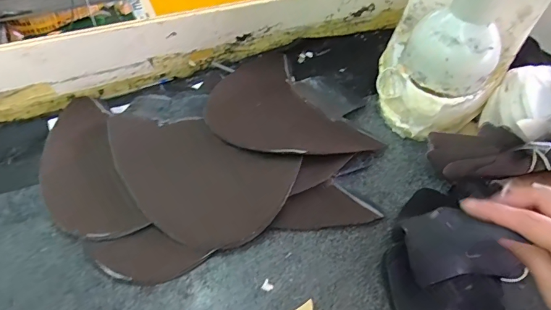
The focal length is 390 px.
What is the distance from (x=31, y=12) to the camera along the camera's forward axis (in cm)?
149.0

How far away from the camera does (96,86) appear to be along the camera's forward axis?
1.497 ft

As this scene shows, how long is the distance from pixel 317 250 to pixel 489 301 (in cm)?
15.3

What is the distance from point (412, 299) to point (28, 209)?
13.82 inches

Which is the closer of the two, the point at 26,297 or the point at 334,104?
the point at 26,297

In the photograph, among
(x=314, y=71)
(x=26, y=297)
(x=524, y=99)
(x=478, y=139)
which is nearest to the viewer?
(x=26, y=297)

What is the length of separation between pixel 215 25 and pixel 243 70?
6.4cm

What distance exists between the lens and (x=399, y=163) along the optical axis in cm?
43.0

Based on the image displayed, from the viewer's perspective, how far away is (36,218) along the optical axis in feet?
1.16

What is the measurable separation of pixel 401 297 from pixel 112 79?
1.264ft

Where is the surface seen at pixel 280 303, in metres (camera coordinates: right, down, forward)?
(0.004, 0.124, 0.328)

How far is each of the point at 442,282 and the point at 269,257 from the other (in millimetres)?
155

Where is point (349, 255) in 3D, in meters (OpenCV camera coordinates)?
(0.068, 0.092, 0.360)

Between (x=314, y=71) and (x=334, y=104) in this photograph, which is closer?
(x=334, y=104)

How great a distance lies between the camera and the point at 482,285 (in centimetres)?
34.7

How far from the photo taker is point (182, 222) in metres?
0.35

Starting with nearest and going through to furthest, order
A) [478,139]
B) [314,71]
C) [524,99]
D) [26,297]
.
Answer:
[26,297]
[478,139]
[524,99]
[314,71]

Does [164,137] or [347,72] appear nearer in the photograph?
[164,137]

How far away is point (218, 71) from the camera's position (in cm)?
50.4

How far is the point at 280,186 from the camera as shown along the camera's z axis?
14.76 inches

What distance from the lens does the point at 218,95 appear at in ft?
1.46

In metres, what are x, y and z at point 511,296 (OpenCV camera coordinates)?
(0.206, 0.123, 0.341)

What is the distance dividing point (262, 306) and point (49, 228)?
0.20 m
